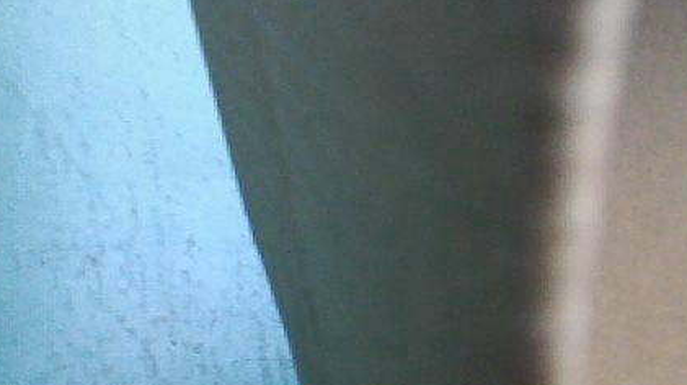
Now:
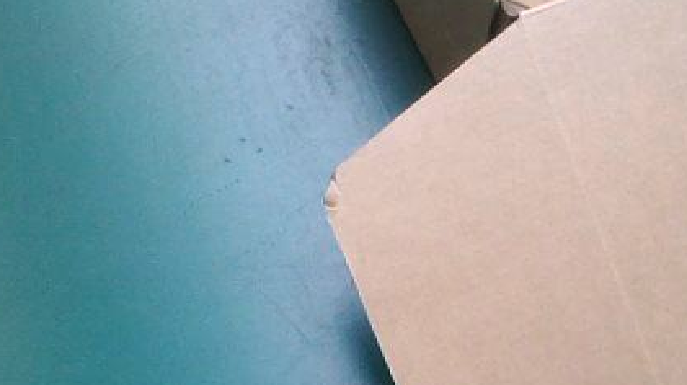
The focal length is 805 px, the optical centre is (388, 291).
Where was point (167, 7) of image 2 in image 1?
out of view
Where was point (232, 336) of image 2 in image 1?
out of view
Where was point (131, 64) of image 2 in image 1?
out of view
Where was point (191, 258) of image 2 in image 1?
out of view
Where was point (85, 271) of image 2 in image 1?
out of view
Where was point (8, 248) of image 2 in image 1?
out of view
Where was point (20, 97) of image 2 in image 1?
out of view
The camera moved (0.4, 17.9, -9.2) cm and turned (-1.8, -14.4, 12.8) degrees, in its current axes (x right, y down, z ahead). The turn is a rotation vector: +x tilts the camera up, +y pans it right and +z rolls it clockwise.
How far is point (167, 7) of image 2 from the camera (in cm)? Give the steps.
In image 1: out of view, so can't triangulate
Estimated depth ≈ 41.8 cm
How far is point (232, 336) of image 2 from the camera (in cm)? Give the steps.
In image 1: out of view, so can't triangulate
Estimated depth ≈ 35.7 cm
